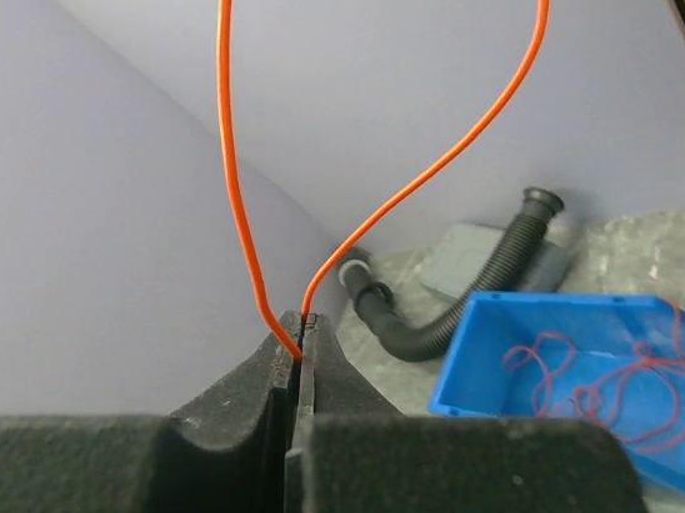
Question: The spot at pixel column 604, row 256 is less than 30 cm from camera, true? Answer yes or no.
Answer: no

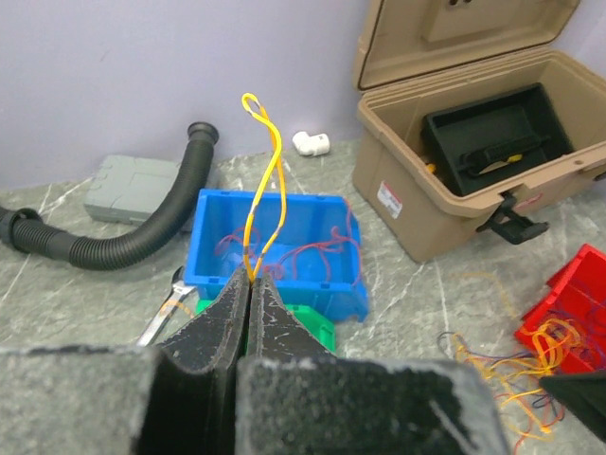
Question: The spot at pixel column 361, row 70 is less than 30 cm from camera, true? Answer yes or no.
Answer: no

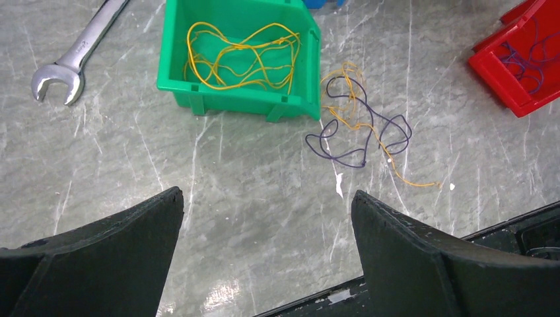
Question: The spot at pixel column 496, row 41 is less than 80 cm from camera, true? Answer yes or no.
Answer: yes

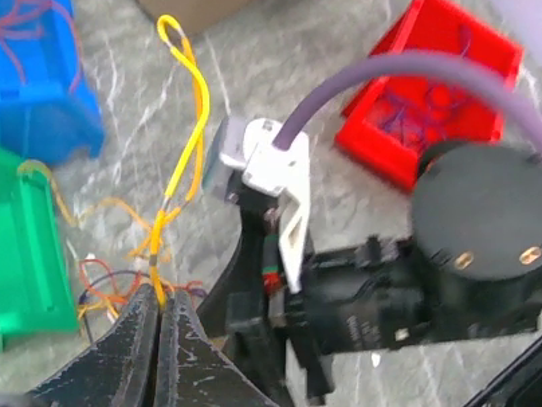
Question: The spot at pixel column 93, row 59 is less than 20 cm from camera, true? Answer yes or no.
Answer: no

